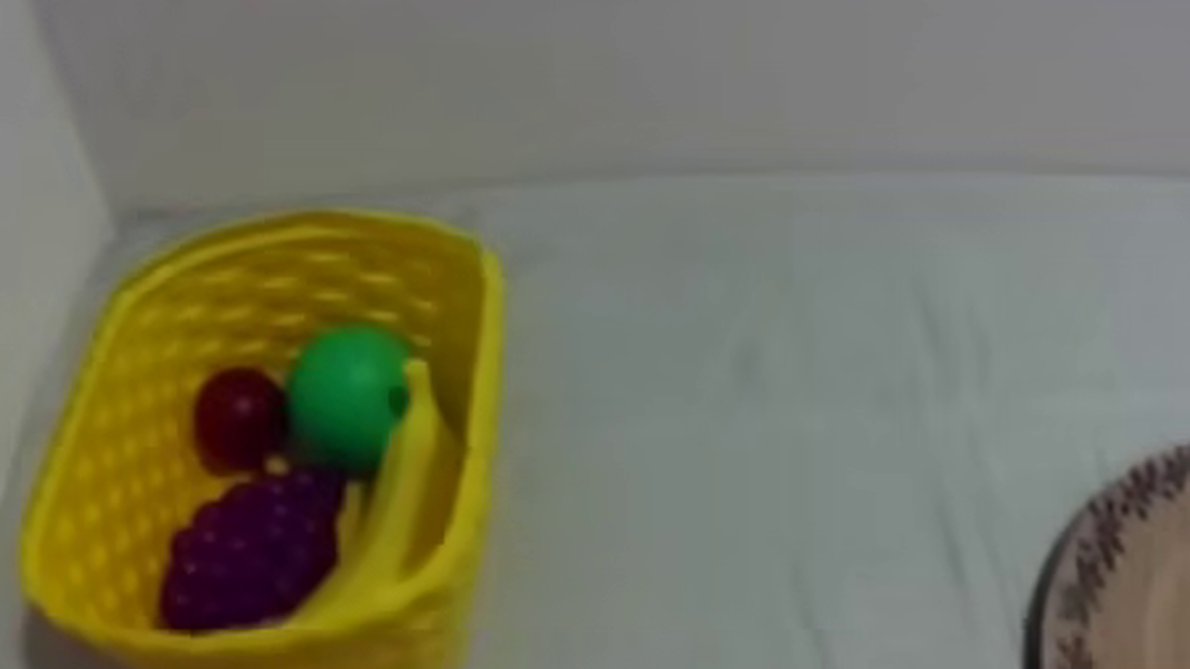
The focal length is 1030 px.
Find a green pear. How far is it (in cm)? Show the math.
Location: (350, 395)
Opposite edges: (320, 460), (373, 328)
Apparent size = √((373 − 320)² + (460 − 328)²) = 142 px
Physical size ≈ 6.7 cm
Distance = focal length × physical size ÷ apparent size = 1030 × 6.7 ÷ 142 = 48.6 cm
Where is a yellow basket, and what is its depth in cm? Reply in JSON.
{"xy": [80, 482], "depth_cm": 39.9}
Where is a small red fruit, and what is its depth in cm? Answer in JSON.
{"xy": [239, 416], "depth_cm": 47.5}
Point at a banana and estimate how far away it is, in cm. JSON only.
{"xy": [405, 482], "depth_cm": 43.7}
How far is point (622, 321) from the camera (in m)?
0.561
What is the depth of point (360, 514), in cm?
47.0
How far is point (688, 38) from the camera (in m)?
0.575
